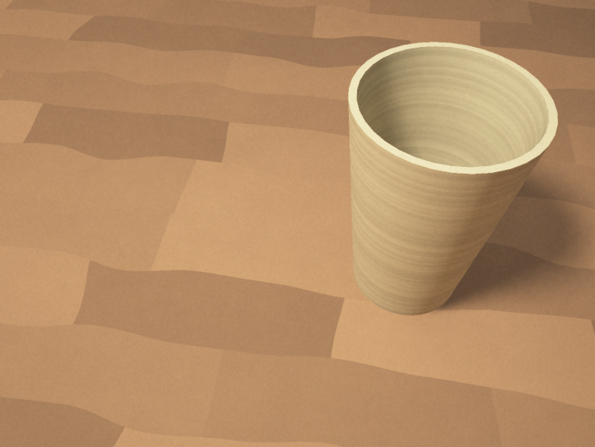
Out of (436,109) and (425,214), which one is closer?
(425,214)

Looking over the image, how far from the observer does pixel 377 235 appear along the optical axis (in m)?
0.222

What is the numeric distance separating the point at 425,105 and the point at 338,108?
0.428ft

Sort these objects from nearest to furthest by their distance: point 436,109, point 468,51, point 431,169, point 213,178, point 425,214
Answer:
point 431,169
point 425,214
point 468,51
point 436,109
point 213,178

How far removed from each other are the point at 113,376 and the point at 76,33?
287 millimetres

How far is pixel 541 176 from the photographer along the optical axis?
1.065ft

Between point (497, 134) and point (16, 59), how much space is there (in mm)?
340

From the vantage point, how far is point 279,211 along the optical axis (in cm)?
30.6

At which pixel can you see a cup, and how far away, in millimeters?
[425, 200], 189 millimeters

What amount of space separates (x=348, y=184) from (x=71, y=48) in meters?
0.238

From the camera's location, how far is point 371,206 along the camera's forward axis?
212mm

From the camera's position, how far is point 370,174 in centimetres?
19.9

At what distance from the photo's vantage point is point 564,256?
0.288 metres

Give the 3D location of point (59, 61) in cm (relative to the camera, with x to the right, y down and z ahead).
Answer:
(-17.1, -11.6, 39.4)

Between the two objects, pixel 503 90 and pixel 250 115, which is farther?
pixel 250 115

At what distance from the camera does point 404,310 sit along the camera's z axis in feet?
0.855

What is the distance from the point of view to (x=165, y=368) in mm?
247

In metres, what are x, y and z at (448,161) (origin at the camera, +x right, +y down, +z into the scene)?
(0.070, -0.029, 0.254)
